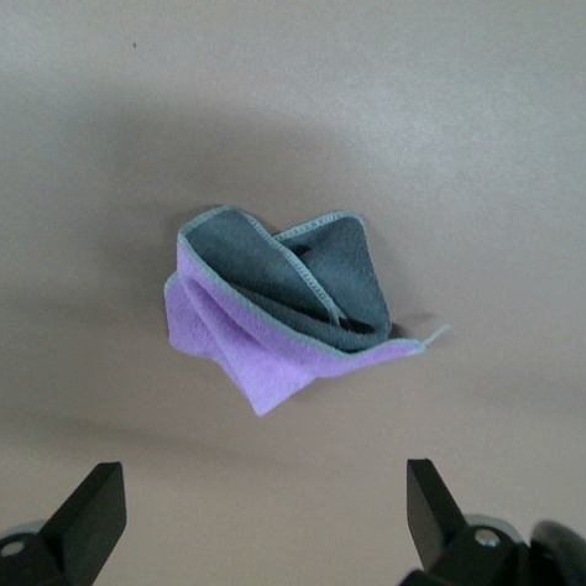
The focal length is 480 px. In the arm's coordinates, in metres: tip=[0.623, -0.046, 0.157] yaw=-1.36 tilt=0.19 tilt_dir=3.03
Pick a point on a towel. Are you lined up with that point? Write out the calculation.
Towel: pixel (288, 310)
Going straight down, the gripper lands at: (286, 353)
Gap right in the picture ≈ 0.000 m
Gap up in the picture ≈ 0.018 m
Picture right, in the arm's axes = (cos(yaw), sin(yaw)) = (cos(-1.36), sin(-1.36)) = (0.209, -0.978)
Picture up, in the arm's axes = (-sin(yaw), cos(yaw)) = (0.978, 0.209)
Move = gap right × picture right + gap up × picture up = 0.000 × (0.209, -0.978) + 0.018 × (0.978, 0.209) = (0.018, 0.004) m
Goal = tip + move = (0.623, -0.046) + (0.018, 0.004) = (0.641, -0.042) m
Distance to move = √(0.018² + 0.004²) = 0.018 m
Lined up (within 0.02 m)? 0.018 < 0.02, so yes
